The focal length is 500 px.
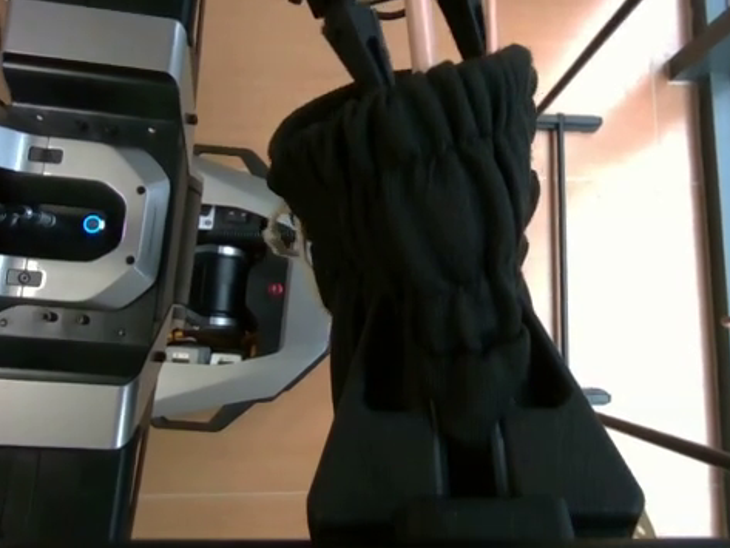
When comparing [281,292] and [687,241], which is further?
[687,241]

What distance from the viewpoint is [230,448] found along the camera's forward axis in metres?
1.273

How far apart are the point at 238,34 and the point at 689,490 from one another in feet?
5.652

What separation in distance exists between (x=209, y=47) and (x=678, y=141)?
1336 mm

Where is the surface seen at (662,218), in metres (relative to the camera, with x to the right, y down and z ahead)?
(0.833, -0.156, 1.313)

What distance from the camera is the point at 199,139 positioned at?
1335 mm

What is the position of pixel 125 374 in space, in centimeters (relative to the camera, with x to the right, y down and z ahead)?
(-19.7, 8.3, 42.6)

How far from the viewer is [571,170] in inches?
52.35

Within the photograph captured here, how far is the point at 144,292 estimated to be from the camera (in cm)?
45.2

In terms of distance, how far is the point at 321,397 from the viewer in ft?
4.194

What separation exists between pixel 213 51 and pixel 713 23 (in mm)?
1298

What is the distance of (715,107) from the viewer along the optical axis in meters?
1.293

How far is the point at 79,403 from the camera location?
0.411 m

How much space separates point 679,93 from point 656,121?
0.384 feet

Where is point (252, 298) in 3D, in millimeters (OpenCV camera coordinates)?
(-230, 50, 1056)

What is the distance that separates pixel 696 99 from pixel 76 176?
1.575 meters

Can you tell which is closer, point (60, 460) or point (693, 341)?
point (60, 460)

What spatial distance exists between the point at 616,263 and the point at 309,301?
33.22 inches

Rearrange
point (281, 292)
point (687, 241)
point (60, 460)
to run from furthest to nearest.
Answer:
point (687, 241) → point (281, 292) → point (60, 460)

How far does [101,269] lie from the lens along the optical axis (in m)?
0.436

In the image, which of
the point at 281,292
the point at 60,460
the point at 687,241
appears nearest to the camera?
the point at 60,460

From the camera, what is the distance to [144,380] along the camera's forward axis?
17.20 inches
